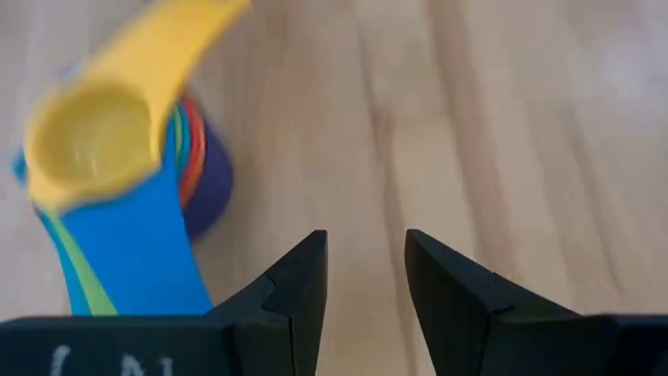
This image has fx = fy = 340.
Move the end effector until it points at the blue handle at [137, 256] — how far in each direction, sideways and vertical (cm)? Roughly is fine.
left 9 cm; down 1 cm
The yellow cup at [93, 146], left of the hand or right of it?
left
How far should I advance the hand so its fingertips are level with the yellow cup at [93, 146] (cm)? Roughly is fine.
5 cm
Looking at this photo, what's the depth of the blue handle at [137, 256] (cm)? Roughly is fine.
13 cm
